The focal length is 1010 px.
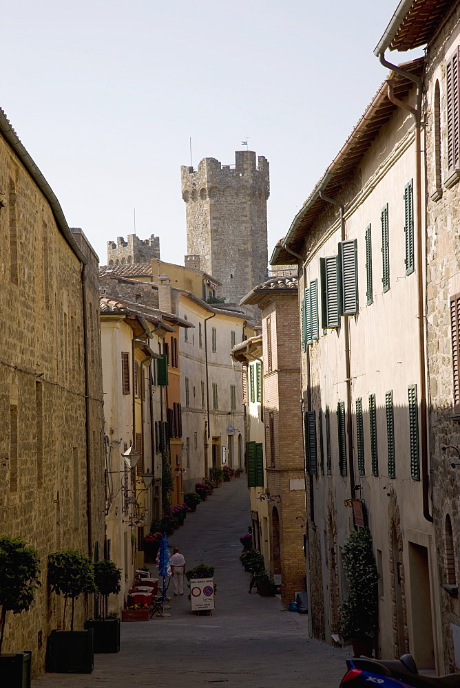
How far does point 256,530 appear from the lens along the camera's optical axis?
3847cm

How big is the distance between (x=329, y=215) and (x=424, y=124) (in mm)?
8282

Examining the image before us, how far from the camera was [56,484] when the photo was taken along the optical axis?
18.0 meters

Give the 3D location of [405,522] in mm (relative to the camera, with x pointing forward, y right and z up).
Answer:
(14391, 2512, -2551)

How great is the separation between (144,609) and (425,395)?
18.8 m

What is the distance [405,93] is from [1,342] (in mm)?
6226

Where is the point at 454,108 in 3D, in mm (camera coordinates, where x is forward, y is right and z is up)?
(11086, 2465, 2594)

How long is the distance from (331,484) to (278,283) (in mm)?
11754

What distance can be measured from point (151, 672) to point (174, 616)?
13.3 metres

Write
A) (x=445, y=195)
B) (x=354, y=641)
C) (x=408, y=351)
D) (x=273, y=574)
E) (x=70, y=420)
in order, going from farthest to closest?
1. (x=273, y=574)
2. (x=70, y=420)
3. (x=354, y=641)
4. (x=408, y=351)
5. (x=445, y=195)

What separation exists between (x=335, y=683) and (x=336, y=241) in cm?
897

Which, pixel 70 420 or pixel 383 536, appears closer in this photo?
pixel 383 536

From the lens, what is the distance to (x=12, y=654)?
11.8 metres

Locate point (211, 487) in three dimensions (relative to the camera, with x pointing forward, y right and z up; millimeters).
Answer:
(58031, -1090, -8266)

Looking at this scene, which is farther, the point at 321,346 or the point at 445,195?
the point at 321,346

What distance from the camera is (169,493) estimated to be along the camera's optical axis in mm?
47969

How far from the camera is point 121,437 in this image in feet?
103

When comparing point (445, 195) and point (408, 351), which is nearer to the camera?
point (445, 195)

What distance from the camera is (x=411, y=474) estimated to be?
13758 mm

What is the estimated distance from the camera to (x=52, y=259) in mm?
17938

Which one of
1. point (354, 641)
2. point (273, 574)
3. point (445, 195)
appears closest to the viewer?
point (445, 195)

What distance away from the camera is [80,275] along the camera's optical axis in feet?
75.8

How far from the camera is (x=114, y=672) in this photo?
16578 mm
